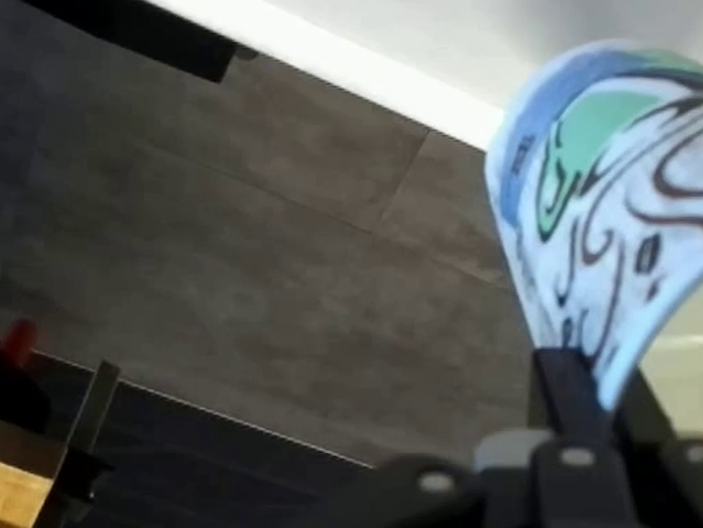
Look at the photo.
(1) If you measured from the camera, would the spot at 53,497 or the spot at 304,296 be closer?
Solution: The spot at 53,497
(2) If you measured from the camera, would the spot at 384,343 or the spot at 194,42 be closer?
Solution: The spot at 194,42
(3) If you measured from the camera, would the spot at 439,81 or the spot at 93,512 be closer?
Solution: The spot at 439,81
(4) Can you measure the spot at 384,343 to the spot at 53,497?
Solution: 0.89 m
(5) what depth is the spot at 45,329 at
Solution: 1.54 m
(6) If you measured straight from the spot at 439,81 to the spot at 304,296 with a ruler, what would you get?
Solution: 1.20 m
